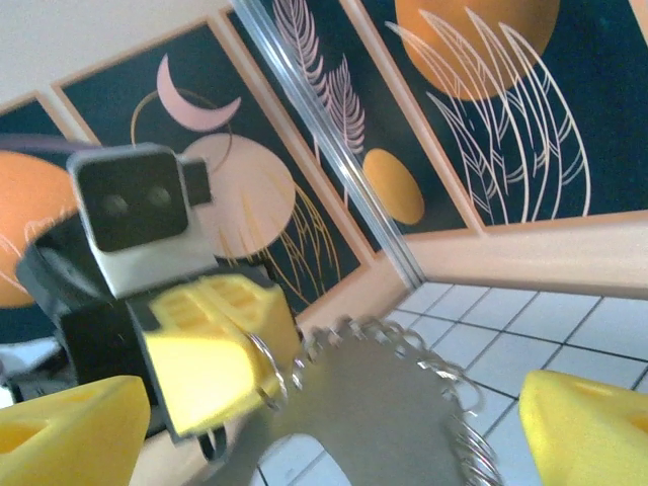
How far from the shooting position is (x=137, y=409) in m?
0.09

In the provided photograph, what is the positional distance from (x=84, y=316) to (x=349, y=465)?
119 mm

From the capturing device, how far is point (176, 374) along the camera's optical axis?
12.3 cm

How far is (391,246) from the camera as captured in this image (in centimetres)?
92.9

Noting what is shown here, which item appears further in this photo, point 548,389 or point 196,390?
point 196,390

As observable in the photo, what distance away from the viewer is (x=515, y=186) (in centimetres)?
58.3

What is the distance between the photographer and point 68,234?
22.8 cm

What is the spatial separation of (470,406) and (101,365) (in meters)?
0.47

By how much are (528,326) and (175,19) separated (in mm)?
837

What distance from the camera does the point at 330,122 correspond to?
86.4 cm

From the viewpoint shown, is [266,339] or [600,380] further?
[600,380]

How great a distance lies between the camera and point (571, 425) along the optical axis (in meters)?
0.07

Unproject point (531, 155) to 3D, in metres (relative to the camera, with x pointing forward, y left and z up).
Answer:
(0.532, -0.278, 0.123)

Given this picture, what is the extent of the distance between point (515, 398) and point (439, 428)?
0.42 m

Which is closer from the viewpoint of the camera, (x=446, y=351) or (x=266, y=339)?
(x=266, y=339)

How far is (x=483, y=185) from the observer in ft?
2.07

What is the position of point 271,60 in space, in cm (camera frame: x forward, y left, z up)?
(84.1, 10.9, 39.5)

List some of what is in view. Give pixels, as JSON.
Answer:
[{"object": "keyring", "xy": [405, 404]}]
